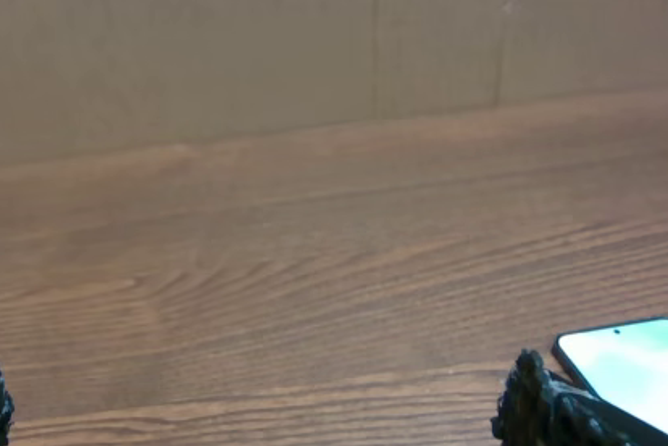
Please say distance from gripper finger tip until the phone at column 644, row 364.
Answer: Around 27.8 centimetres to the phone at column 644, row 364.
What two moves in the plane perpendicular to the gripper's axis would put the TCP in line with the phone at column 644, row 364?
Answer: It's 20.4 centimetres right and 12.6 centimetres down in the gripper's frame.
